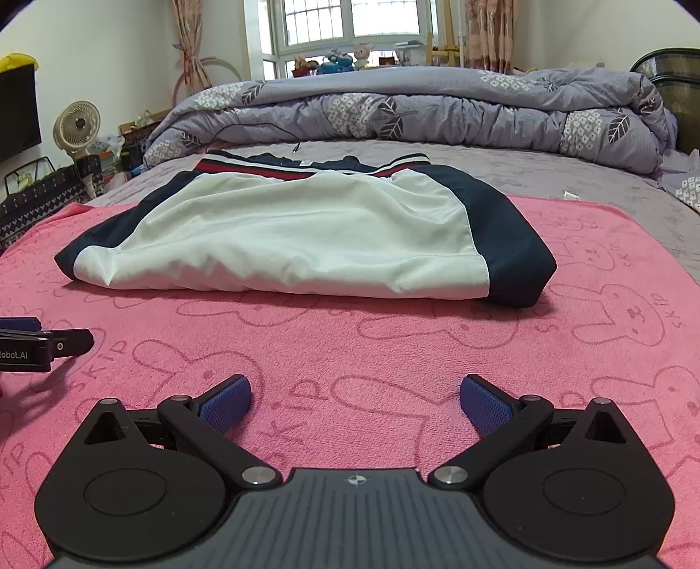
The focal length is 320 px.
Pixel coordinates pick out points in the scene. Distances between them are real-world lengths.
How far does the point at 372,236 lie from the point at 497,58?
84.05 inches

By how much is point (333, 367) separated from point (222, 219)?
0.612 ft

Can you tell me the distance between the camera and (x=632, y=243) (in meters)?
0.273

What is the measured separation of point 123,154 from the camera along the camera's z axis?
143.5 centimetres

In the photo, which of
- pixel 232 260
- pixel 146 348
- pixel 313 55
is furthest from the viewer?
pixel 313 55

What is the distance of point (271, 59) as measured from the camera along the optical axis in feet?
7.597

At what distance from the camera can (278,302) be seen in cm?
20.6

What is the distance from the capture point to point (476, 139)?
73.9 centimetres

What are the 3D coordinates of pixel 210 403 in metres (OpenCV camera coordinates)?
(-0.048, 0.034, 0.096)

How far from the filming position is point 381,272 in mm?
194

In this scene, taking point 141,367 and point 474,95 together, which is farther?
point 474,95

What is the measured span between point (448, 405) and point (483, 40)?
2.248 m

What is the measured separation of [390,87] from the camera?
2.431 feet

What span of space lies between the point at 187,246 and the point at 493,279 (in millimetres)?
212

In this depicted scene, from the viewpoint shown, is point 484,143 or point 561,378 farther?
point 484,143

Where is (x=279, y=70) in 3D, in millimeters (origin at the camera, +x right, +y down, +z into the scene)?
(-733, -2180, 2468)

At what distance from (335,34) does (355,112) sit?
250.3 centimetres

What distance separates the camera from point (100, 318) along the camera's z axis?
20.1cm

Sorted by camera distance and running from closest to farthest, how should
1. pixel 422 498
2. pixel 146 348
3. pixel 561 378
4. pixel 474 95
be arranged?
1. pixel 422 498
2. pixel 561 378
3. pixel 146 348
4. pixel 474 95

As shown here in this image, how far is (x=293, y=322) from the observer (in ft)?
0.623

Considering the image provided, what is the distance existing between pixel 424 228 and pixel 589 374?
0.147m

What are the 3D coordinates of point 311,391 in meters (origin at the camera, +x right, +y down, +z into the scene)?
(-0.021, 0.042, 0.147)

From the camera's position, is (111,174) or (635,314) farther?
(111,174)
